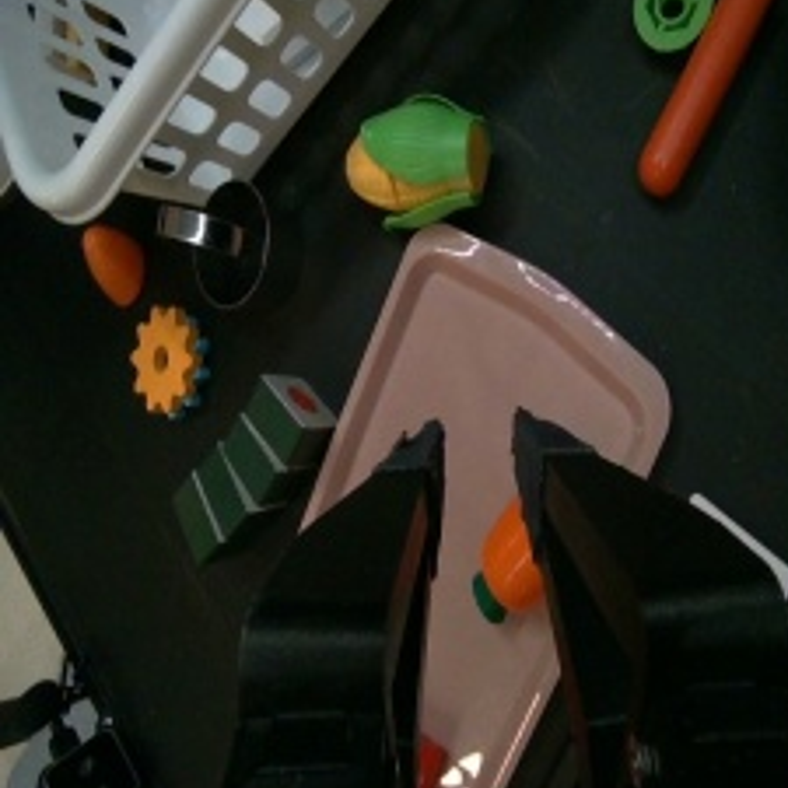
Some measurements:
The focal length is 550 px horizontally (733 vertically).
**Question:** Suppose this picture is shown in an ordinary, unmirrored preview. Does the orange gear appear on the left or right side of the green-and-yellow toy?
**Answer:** left

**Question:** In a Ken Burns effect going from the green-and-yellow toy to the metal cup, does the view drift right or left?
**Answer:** left

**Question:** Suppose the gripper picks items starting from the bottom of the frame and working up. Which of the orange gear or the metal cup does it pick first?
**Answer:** the orange gear

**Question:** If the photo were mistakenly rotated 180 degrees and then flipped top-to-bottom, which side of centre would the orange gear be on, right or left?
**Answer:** right

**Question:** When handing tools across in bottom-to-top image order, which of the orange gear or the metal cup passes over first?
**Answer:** the orange gear

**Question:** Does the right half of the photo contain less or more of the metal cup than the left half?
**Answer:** less

